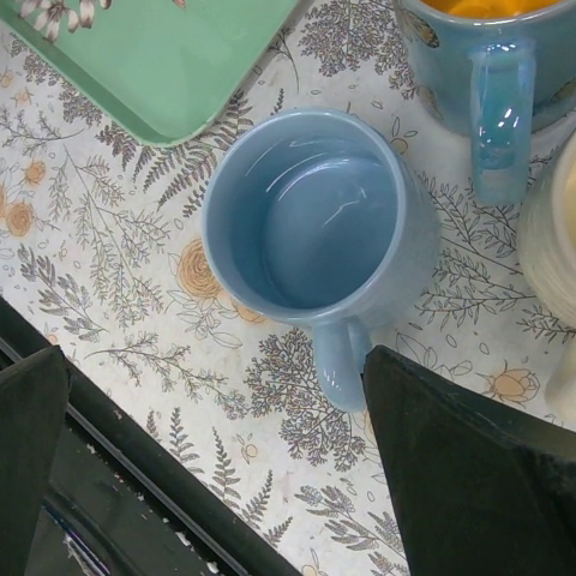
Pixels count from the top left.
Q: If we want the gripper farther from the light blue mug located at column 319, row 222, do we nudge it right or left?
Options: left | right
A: left
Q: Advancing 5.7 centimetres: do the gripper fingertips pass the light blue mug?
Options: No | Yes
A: No
